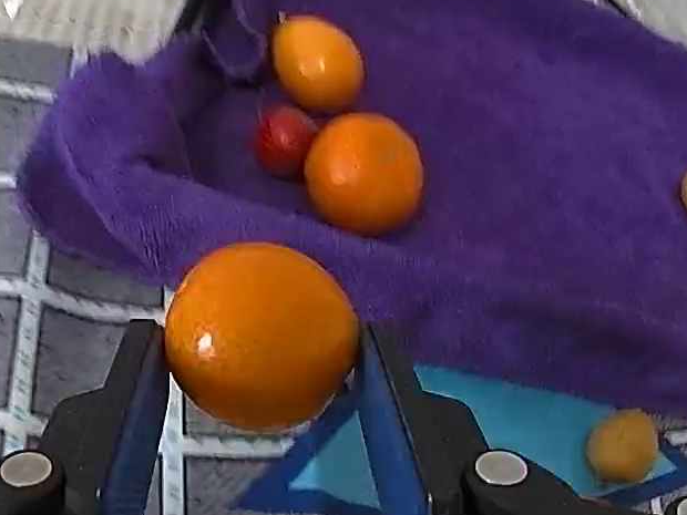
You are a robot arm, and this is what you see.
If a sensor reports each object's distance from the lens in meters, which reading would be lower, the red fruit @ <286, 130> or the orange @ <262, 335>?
the orange
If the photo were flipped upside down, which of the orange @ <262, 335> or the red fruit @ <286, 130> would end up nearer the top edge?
the orange
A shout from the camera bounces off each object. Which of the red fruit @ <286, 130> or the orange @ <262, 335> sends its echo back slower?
the red fruit
